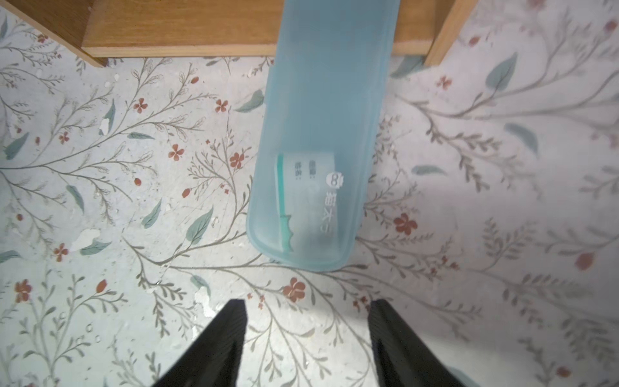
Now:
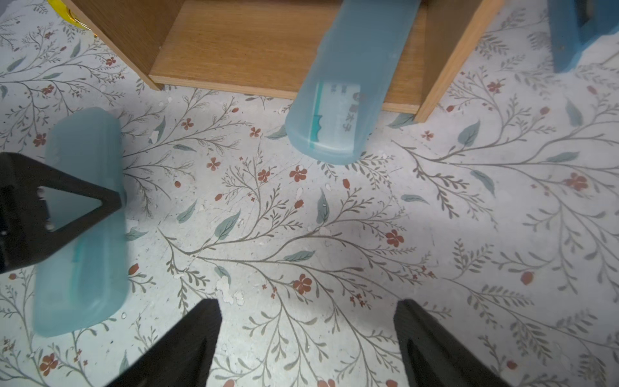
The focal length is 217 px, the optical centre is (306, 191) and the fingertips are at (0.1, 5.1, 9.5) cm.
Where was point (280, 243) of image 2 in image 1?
[264, 242]
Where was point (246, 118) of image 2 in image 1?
[208, 89]
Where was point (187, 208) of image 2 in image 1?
[152, 210]
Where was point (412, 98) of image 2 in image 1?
[421, 31]
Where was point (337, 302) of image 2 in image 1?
[337, 309]
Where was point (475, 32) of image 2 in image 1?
out of view
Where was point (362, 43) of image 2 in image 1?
out of view
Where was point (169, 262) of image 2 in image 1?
[139, 275]
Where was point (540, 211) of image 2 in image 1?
[603, 170]
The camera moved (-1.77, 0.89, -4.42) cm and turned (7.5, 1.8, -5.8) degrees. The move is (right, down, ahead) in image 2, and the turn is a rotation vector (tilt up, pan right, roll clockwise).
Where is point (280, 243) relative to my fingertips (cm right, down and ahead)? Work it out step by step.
Match in image 1: (264, 242)
Lens distortion: small
Corrected for the turn = (264, 242) rotated by (-7.5, -1.8, 5.8) degrees = (248, 268)
Shift in x = 248 - 280 = -32 px
Pixels from centre = 248 - 306 = -58 px
Depth = (focal length * move right - pixels from centre * move ahead) / shift = (217 * (-1.77) - (-58) * (-4.42)) / (-32) = (-384.09 - 256.36) / (-32) = -640.45 / (-32) = 20.0 cm
Right of the camera: about -2.4 cm
Down from the camera: about 4.5 cm
Offset = (right, down, depth) - fingertips = (-2.4, 4.5, 20.0) - (0.1, 5.1, 9.5) = (-2.5, -0.6, 10.5) cm
Between the fingers? no
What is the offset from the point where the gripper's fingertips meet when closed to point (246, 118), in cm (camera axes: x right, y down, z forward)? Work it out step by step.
Match in image 1: (208, 89)
Lens distortion: small
Corrected for the turn = (208, 89) rotated by (-7.5, -1.8, 5.8) degrees = (214, 112)
Shift in x = 214 - 246 = -32 px
Pixels from centre = 214 - 306 = -92 px
Depth = (focal length * move right - pixels from centre * move ahead) / shift = (217 * (-1.77) - (-92) * (-4.42)) / (-32) = (-384.09 - 406.64) / (-32) = -790.73 / (-32) = 24.7 cm
Right of the camera: about -6.9 cm
Down from the camera: about -7.7 cm
Offset = (right, down, depth) - fingertips = (-6.9, -7.7, 24.7) - (0.1, 5.1, 9.5) = (-7.0, -12.8, 15.2) cm
Between the fingers? no
